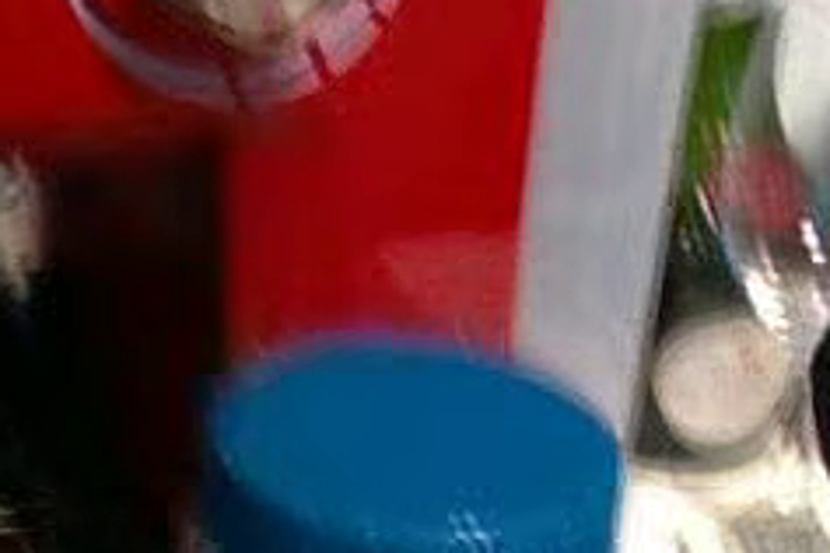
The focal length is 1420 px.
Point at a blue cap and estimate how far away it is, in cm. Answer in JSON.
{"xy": [411, 491], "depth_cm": 10.4}
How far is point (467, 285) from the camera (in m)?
0.32
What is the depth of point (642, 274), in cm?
34.6
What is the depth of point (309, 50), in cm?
28.4
